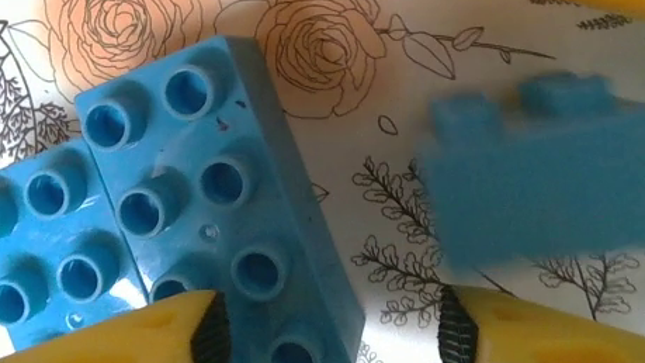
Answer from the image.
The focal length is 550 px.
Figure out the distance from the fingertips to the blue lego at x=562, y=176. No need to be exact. The blue lego at x=562, y=176 is 2 in away.
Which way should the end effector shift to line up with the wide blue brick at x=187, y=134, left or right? The answer is left.
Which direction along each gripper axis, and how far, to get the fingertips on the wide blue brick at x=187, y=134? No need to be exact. It's 1 in to the left, 1 in up and 1 in forward in the gripper's frame.
